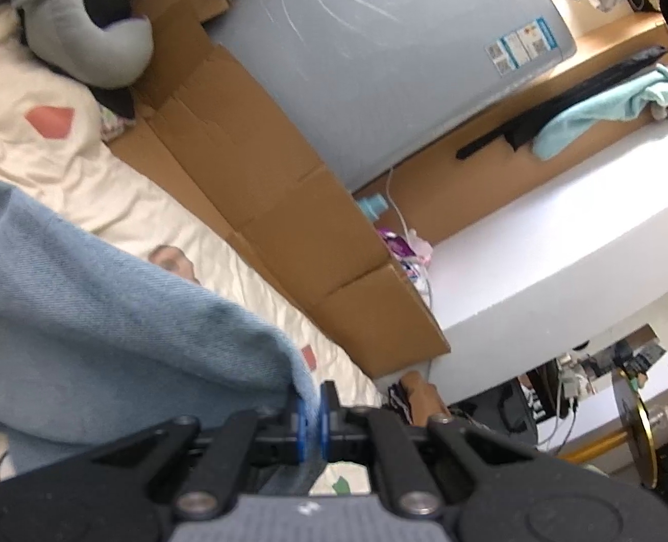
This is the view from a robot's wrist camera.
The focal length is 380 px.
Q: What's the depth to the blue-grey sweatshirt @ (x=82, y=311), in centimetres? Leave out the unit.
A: 12.0
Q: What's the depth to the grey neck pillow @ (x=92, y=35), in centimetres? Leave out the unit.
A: 36.8
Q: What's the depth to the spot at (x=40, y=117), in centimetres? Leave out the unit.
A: 34.6
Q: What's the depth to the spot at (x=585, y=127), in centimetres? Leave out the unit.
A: 76.7
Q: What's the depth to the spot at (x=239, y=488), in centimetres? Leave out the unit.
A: 6.6
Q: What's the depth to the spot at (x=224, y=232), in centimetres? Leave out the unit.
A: 70.6
